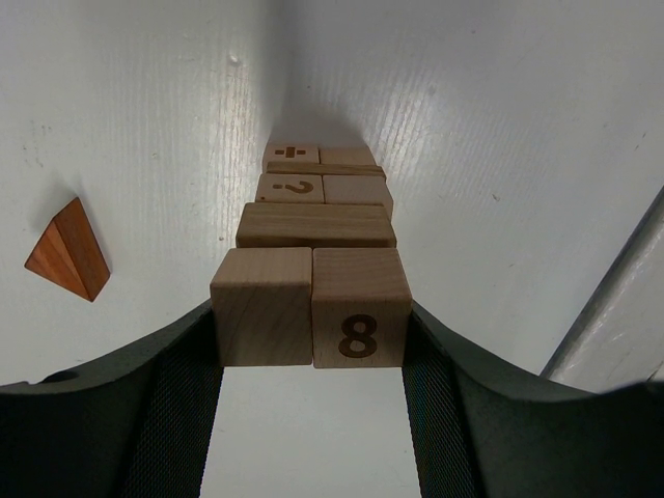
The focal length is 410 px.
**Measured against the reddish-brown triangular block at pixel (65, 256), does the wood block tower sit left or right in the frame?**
right

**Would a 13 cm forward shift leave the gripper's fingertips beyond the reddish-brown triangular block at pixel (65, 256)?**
yes

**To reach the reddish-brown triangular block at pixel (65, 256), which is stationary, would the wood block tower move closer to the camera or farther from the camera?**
farther

